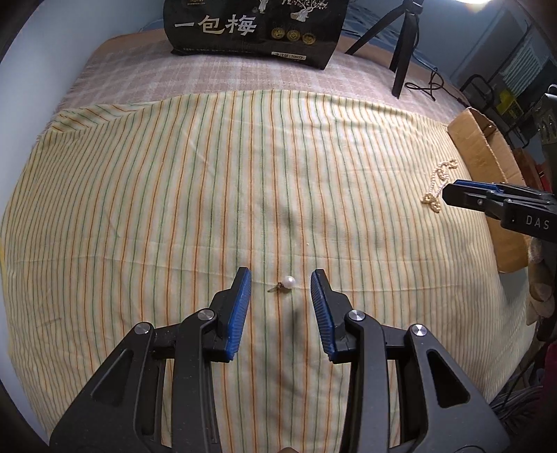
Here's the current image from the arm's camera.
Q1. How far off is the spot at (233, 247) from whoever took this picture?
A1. 14.1 cm

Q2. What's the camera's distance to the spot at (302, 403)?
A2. 11.1 cm

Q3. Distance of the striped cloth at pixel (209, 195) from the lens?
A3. 15.0 cm

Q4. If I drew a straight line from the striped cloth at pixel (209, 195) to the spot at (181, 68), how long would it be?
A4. 19.5 cm

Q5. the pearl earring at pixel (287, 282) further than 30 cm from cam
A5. no

